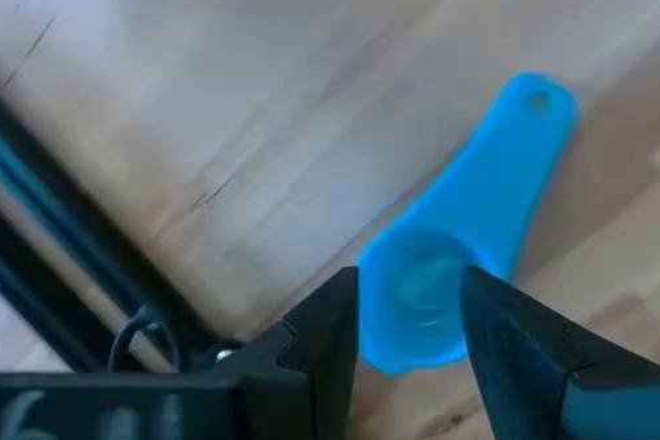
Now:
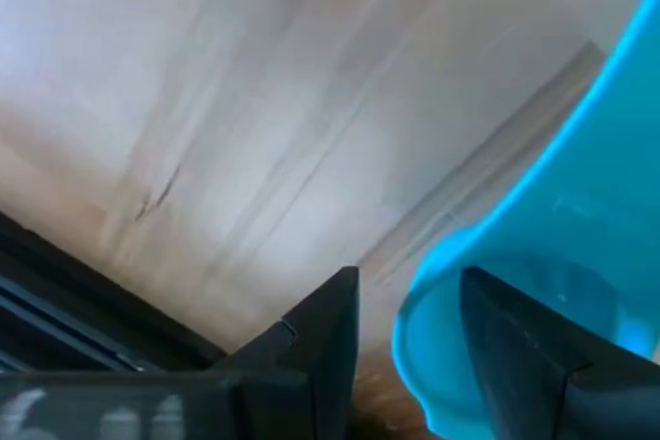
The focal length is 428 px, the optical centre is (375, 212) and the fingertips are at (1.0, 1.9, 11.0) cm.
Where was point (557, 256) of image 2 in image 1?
[445, 234]
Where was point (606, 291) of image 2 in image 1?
[469, 254]
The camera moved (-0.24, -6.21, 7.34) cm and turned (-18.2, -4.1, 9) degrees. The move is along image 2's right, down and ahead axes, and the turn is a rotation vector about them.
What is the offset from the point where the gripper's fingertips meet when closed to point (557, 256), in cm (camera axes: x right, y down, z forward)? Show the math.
In image 1: (445, 234)
Lens distortion: small
With the camera's turn undone = (445, 234) rotated by (18.2, 4.1, -9) degrees = (472, 80)
Disparity in y = 80 - 256 = -176 px
Pixels from centre = 80 - 212 = -132 px
Depth = (focal length * move down - pixels from centre * move ahead) / disparity = (428 * (-6.21) - (-132) * 7.34) / (-176) = (-2657.88 - (-968.88)) / (-176) = -1689 / (-176) = 9.6 cm
Right of the camera = (x - centre x) * depth / focal length = (557 - 375) * 9.6 / 428 = 4.1 cm
Down from the camera = (y - centre y) * depth / focal length = (256 - 212) * 9.6 / 428 = 1.0 cm
From the fingertips = (right, down, depth) - fingertips = (4.1, 1.0, 9.6) - (1.0, 1.9, 11.0) = (3.1, -0.9, -1.4) cm
Between the fingers? maybe
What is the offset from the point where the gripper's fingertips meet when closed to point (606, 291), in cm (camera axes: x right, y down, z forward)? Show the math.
In image 1: (469, 254)
Lens distortion: small
With the camera's turn undone = (469, 254) rotated by (18.2, 4.1, -9) degrees = (499, 98)
Disparity in y = 98 - 291 = -193 px
Pixels from centre = 98 - 212 = -114 px
Depth = (focal length * move down - pixels from centre * move ahead) / disparity = (428 * (-6.21) - (-114) * 7.34) / (-193) = (-2657.88 - (-836.76)) / (-193) = -1821.12 / (-193) = 9.4 cm
Right of the camera = (x - centre x) * depth / focal length = (606 - 375) * 9.4 / 428 = 5.1 cm
Down from the camera = (y - centre y) * depth / focal length = (291 - 212) * 9.4 / 428 = 1.7 cm
From the fingertips = (right, down, depth) - fingertips = (5.1, 1.7, 9.4) - (1.0, 1.9, 11.0) = (4.1, -0.2, -1.6) cm
Between the fingers? maybe
